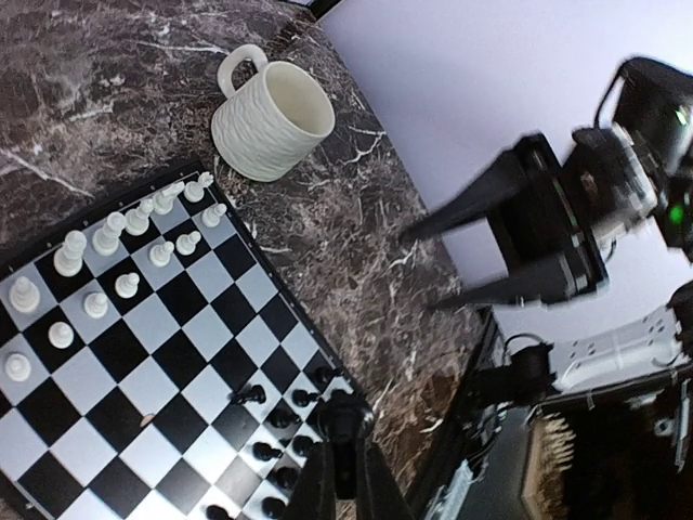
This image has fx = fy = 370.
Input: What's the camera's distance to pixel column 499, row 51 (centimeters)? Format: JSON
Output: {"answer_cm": 53.7}
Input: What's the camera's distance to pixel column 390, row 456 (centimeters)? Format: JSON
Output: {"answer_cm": 38.0}
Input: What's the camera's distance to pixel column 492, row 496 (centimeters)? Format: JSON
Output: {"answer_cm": 52.0}
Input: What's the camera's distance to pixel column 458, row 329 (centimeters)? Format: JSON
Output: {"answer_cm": 59.5}
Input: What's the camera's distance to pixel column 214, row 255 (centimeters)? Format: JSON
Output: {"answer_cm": 28.8}
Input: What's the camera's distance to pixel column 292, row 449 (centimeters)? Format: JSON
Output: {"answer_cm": 27.8}
